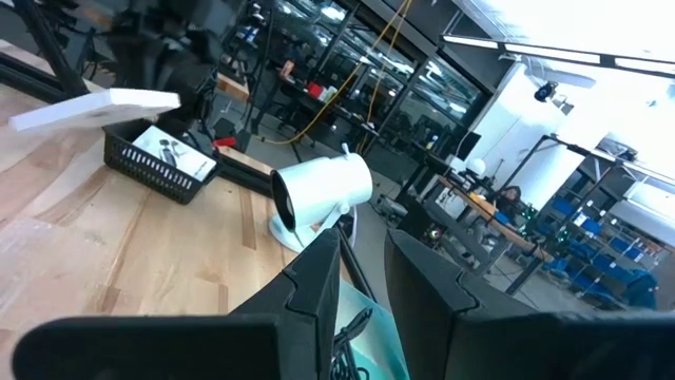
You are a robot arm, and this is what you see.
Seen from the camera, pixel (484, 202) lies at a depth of 337.4 centimetres.
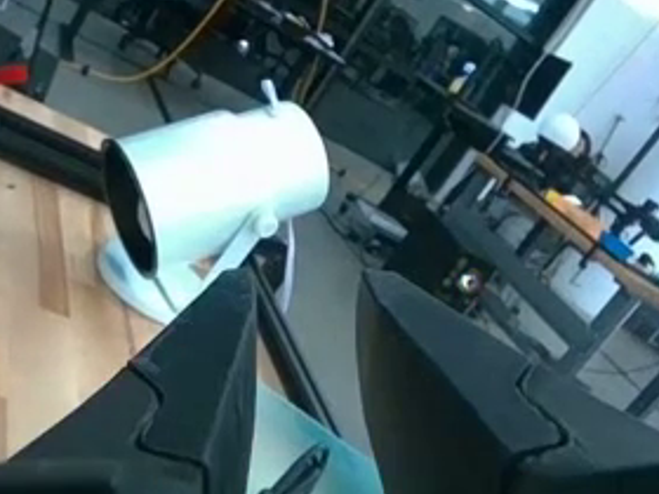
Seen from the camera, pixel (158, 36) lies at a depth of 397.4 centimetres.
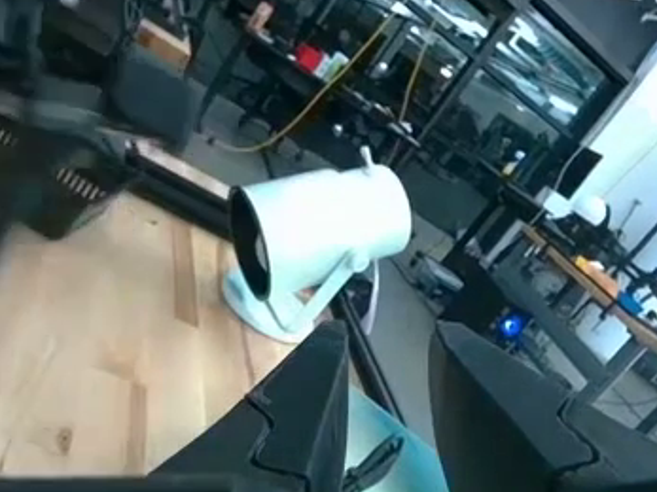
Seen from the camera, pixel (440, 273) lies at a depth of 383.6 centimetres.
